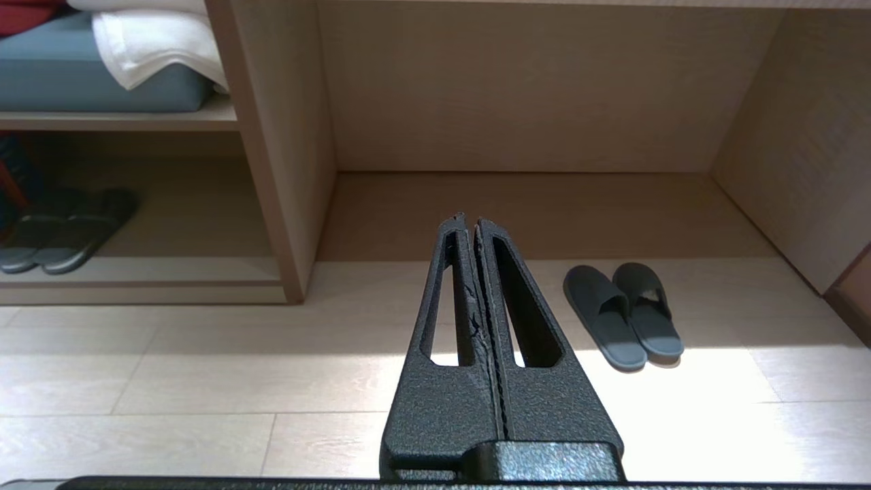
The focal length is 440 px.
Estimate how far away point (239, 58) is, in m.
0.621
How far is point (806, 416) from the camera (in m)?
0.793
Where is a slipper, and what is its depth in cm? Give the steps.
Pixel: (597, 300)
Endpoints: (576, 266), (642, 367)
Span in the image = √((642 − 576)² + (367 − 266)²) = 121 px
True span ≈ 26.0 cm
Distance = focal length × true span ÷ span in the image = 440 × 26.0 ÷ 121 = 94.5 cm
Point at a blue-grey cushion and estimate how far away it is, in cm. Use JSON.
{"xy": [56, 77], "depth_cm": 65.1}
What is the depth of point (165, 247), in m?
0.977
